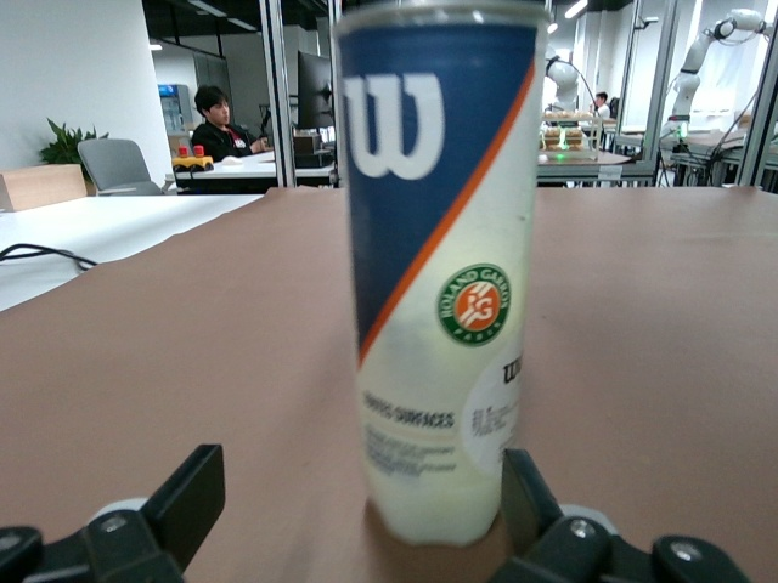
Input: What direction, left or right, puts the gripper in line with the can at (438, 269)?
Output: The can at (438, 269) is positioned to the gripper's right.
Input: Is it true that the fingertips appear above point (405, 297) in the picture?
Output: No.
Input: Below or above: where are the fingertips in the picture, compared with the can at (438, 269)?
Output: In the picture, the fingertips are below the can at (438, 269).
